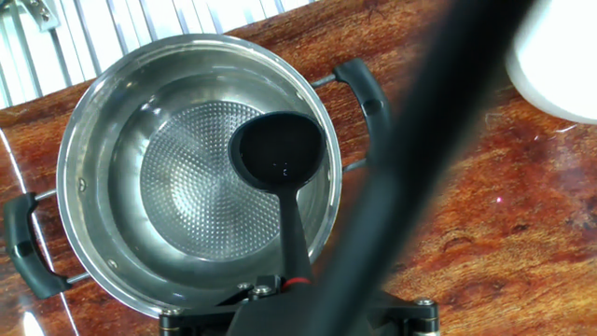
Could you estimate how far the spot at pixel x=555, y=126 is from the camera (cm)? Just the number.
50.2
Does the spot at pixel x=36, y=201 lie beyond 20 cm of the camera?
yes
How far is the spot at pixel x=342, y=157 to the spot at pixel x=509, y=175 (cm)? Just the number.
19.8
